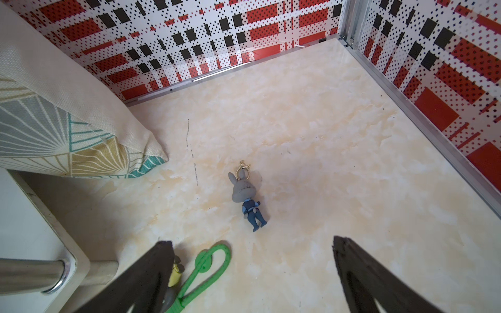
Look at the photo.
left or right for the green-looped keychain seen at (211, 259)
Tell me briefly.

Hmm, left.

remaining end effector advance to the green-looped keychain seen at (211, 259) (centimetres)? Tell me briefly.

8.3 centimeters from the fingertips.

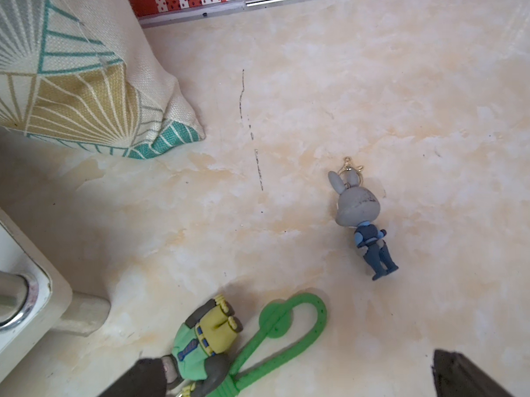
left or right for the grey rabbit seen at (363, 217)
Tell me briefly.

Hmm, right.

remaining end effector advance to the grey rabbit seen at (363, 217) (centimetres)? Tell me briefly.

13.1 centimeters from the fingertips.

